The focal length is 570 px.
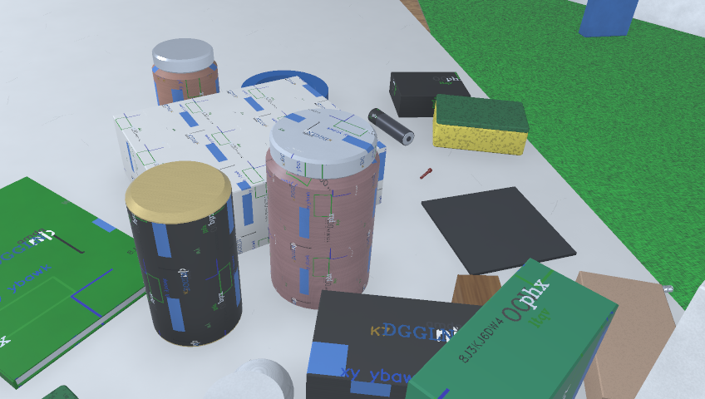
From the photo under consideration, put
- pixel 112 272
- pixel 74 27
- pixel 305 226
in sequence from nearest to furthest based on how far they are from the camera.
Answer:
pixel 305 226
pixel 112 272
pixel 74 27

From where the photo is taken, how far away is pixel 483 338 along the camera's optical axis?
20.7cm

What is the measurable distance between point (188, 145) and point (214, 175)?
0.479ft

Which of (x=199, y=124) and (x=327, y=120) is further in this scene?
(x=199, y=124)

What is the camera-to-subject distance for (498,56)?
98.69 inches

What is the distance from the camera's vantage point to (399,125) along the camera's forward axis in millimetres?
657

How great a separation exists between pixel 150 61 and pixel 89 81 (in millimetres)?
91

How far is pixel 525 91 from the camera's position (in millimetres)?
2236

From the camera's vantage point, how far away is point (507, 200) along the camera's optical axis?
1.890ft

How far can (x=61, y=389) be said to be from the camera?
34.9 centimetres

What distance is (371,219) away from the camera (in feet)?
1.375

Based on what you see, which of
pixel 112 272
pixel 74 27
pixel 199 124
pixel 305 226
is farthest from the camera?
pixel 74 27

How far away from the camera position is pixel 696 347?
233 mm

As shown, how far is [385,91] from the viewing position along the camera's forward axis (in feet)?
2.516

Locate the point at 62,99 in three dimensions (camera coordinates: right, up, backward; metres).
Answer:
(-0.355, 0.123, -0.704)

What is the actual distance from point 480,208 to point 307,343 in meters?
0.234

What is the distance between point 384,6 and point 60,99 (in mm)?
590

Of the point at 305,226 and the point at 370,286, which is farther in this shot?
the point at 370,286

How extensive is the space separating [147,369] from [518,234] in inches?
13.24

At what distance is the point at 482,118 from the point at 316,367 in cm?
40.8

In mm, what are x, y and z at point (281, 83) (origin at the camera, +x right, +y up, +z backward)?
(-77, 125, -619)

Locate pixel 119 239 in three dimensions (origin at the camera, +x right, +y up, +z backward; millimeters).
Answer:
(-199, -34, -490)
